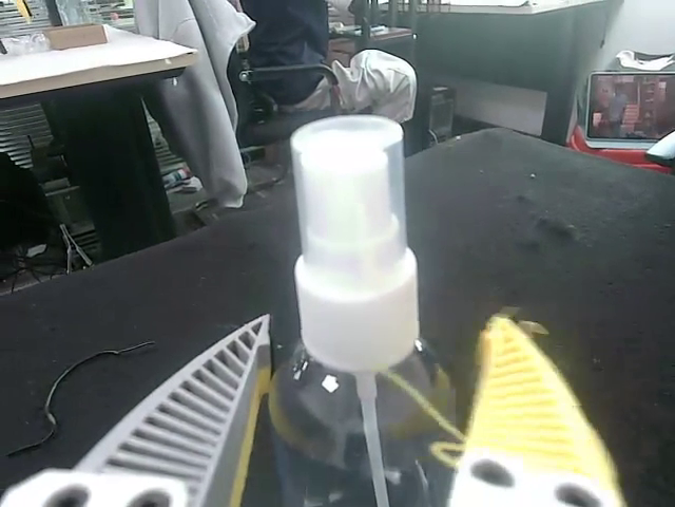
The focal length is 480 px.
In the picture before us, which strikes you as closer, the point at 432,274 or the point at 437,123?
the point at 432,274

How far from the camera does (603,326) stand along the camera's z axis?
0.25m

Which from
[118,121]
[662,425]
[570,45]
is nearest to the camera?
[662,425]

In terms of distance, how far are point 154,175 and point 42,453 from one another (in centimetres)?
130.4

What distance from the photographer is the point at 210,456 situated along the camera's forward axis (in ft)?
0.28

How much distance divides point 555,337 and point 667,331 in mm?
58

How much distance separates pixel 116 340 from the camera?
26.1 cm

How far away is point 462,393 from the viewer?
21.5cm

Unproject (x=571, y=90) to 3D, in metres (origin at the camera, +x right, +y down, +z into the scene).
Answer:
(0.990, -0.629, 1.936)

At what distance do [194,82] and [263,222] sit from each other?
1.41 m

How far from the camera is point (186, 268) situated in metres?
0.32

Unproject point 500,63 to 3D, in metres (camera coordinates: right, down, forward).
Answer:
(0.727, -0.758, 1.995)

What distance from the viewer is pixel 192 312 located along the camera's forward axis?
27.8 centimetres

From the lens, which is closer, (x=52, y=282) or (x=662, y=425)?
(x=662, y=425)

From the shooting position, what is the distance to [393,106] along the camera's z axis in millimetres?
1896

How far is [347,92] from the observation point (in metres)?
1.94

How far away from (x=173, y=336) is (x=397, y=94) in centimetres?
176.3
